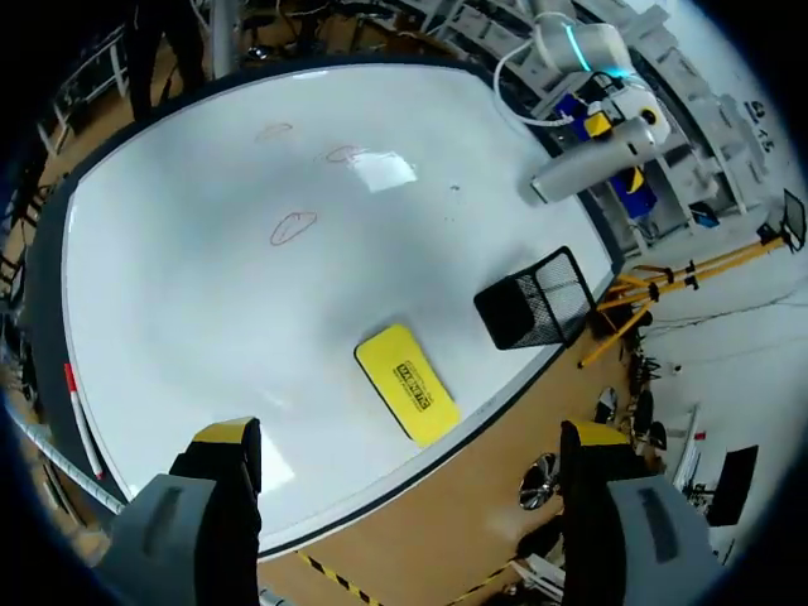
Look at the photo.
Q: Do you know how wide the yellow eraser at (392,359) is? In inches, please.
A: It measures about 1.9 in.
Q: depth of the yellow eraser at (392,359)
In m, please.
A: Depth: 0.222 m.
